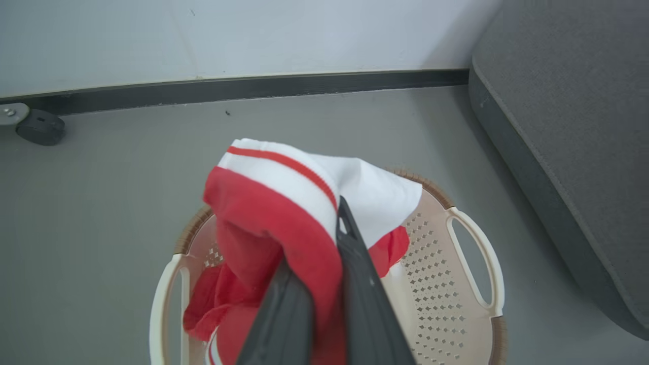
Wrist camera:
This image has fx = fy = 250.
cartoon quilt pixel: not in frame
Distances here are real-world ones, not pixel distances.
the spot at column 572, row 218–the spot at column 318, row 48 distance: 0.492 meters
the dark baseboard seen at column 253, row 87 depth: 0.474 meters
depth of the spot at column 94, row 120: 0.424 meters
